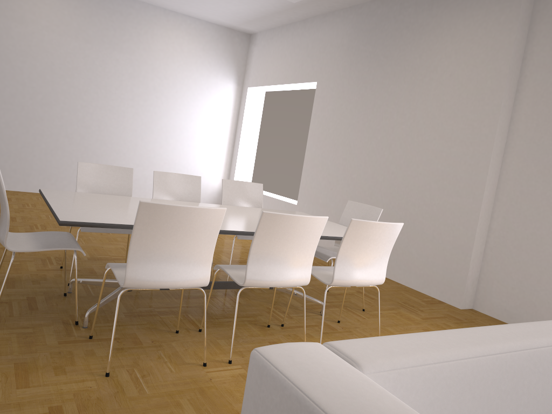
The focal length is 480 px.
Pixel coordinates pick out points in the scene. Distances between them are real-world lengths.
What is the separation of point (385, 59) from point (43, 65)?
5.39 meters

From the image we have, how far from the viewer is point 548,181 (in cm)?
441

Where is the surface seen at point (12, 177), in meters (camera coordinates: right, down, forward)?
(-4.26, -0.32, 7.72)

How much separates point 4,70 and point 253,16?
4.06 meters

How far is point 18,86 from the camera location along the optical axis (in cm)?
756

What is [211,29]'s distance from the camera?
9012 millimetres

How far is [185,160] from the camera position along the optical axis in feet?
30.1

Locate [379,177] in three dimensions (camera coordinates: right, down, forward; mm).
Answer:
(1302, -244, 6028)

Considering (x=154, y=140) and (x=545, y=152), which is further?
(x=154, y=140)

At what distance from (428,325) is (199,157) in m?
6.16

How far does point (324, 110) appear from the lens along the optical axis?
7.13 m

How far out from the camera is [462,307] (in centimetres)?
486

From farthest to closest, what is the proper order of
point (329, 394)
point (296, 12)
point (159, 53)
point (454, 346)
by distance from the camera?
point (159, 53)
point (296, 12)
point (454, 346)
point (329, 394)

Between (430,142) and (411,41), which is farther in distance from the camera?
(411,41)

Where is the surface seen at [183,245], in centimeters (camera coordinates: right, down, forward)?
(-49, 26, 254)

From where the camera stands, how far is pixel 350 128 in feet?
21.7

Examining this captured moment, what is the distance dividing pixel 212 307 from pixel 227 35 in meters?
6.77

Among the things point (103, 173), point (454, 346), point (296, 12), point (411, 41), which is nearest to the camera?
point (454, 346)

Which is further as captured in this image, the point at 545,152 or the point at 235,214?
the point at 545,152

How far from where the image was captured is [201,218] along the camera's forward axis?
8.26 ft

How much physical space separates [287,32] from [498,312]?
5687 mm

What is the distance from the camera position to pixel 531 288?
445 cm

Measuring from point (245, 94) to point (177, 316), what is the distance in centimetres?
666
